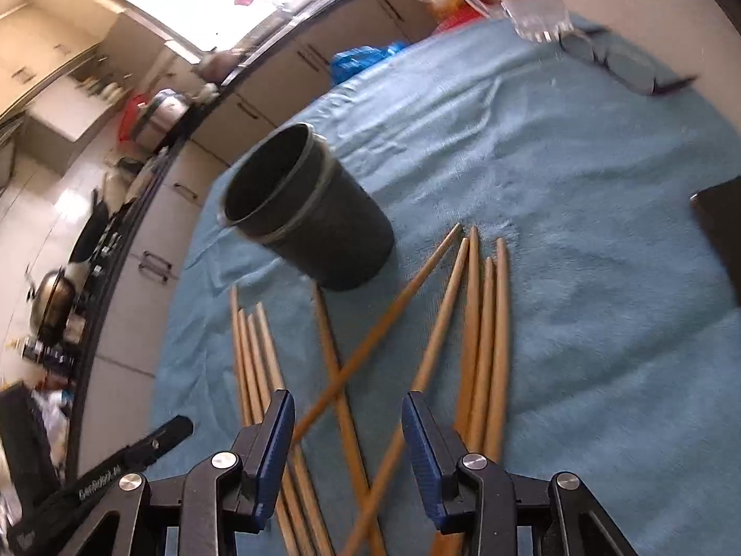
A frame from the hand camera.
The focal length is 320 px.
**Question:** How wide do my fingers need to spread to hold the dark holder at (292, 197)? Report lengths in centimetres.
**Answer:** 6.5 cm or so.

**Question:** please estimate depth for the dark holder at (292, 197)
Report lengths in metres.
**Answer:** Approximately 0.157 m.

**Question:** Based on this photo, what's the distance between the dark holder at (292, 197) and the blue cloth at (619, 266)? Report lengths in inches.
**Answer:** Around 7.0 in, point to point.

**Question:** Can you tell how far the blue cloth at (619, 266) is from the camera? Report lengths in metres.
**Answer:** Maybe 0.122 m.

